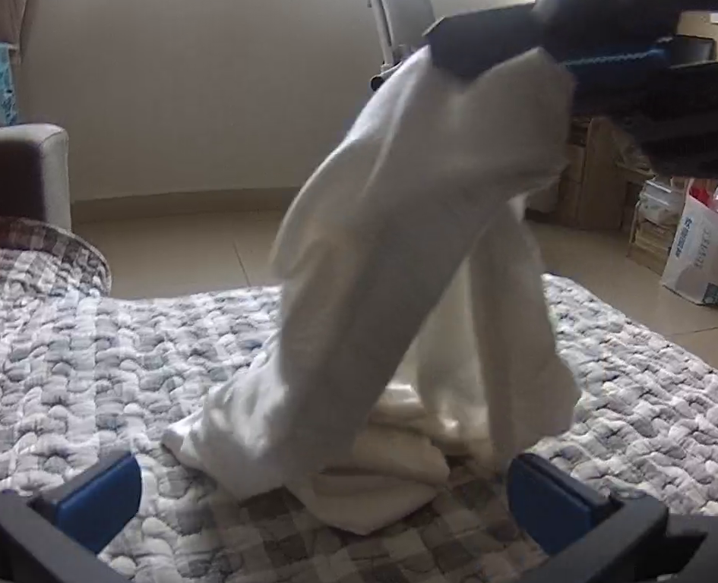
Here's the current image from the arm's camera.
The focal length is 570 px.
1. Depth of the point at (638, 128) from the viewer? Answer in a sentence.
From the viewpoint of this photo, the point at (638, 128) is 15 cm away.
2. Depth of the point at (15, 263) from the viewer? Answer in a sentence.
From the viewpoint of this photo, the point at (15, 263) is 54 cm away.
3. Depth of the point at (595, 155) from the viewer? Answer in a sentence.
From the viewpoint of this photo, the point at (595, 155) is 225 cm away.
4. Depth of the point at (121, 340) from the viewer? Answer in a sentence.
From the viewpoint of this photo, the point at (121, 340) is 38 cm away.
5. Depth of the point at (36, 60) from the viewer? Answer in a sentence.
From the viewpoint of this photo, the point at (36, 60) is 175 cm away.
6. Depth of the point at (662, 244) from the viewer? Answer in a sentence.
From the viewpoint of this photo, the point at (662, 244) is 187 cm away.
